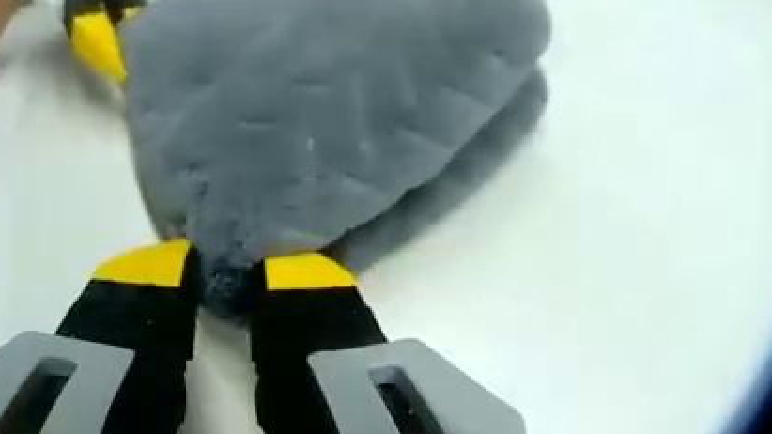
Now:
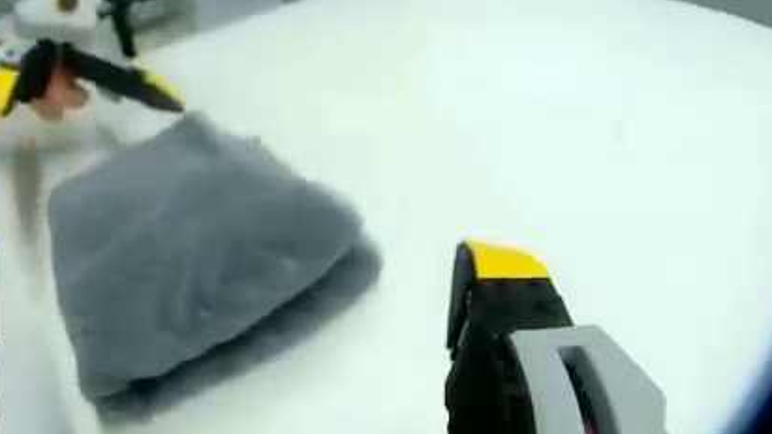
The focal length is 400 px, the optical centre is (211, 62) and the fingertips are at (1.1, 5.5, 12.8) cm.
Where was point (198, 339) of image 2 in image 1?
[386, 181]
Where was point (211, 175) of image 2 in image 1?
out of view
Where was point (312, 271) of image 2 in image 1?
[508, 86]
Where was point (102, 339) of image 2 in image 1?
[231, 200]
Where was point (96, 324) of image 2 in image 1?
[220, 179]
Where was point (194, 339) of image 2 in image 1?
[381, 181]
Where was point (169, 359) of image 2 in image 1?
[348, 216]
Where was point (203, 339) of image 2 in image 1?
[393, 181]
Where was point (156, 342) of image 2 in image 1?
[325, 193]
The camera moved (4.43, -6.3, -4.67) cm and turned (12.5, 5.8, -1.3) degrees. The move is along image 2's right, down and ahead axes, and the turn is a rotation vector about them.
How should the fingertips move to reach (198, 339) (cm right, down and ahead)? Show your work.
In image 1: (386, 181)
Lens distortion: too large to triangulate
Depth ~ 14.3 cm
Right of the camera ~ -0.6 cm
Down from the camera ~ 12.0 cm
Offset = (right, down, depth) - fingertips = (-0.6, 12.0, 14.3) - (1.1, 5.5, 12.8) = (-1.7, 6.5, 1.5) cm
Between the fingers? no
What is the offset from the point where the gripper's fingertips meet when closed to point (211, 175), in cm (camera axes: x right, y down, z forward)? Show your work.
In image 1: out of view, so can't triangulate
Depth ~ 24.4 cm
Right of the camera ~ 0.0 cm
Down from the camera ~ 7.1 cm
Offset = (right, down, depth) - fingertips = (0.0, 7.1, 24.4) - (1.1, 5.5, 12.8) = (-1.1, 1.6, 11.6) cm
Between the fingers? no
